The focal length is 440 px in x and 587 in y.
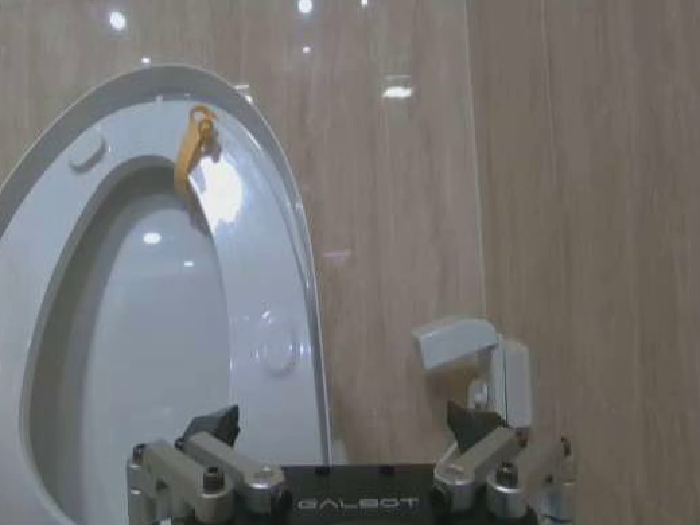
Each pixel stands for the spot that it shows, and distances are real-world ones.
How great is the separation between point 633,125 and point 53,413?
0.629 m

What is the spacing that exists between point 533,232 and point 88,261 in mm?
621

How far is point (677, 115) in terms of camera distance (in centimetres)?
41.4

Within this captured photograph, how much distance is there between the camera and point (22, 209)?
0.454 meters

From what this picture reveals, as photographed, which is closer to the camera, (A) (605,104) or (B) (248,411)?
(B) (248,411)

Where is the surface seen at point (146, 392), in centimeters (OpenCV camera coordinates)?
(-21.0, 10.0, 43.6)

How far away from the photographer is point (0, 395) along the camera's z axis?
38.4 centimetres

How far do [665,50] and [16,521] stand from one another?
674mm

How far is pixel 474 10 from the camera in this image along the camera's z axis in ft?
2.574

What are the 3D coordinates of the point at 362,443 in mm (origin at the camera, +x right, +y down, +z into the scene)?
(20, 214, 684)

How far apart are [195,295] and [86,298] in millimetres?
118

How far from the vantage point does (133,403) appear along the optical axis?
0.434 m

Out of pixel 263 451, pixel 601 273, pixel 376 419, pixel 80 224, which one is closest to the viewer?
pixel 263 451

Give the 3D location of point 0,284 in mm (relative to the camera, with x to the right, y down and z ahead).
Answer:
(-353, 17, 422)

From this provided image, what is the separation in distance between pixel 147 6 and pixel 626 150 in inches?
30.02

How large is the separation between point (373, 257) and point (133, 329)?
386 millimetres

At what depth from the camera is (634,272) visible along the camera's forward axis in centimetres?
47.6

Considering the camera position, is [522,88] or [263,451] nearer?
[263,451]

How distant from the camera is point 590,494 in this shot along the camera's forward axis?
22.52 inches

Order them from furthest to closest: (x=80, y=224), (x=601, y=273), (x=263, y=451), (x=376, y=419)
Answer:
(x=376, y=419) > (x=601, y=273) > (x=80, y=224) > (x=263, y=451)

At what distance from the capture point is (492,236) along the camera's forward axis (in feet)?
2.383

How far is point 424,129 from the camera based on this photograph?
75.3cm
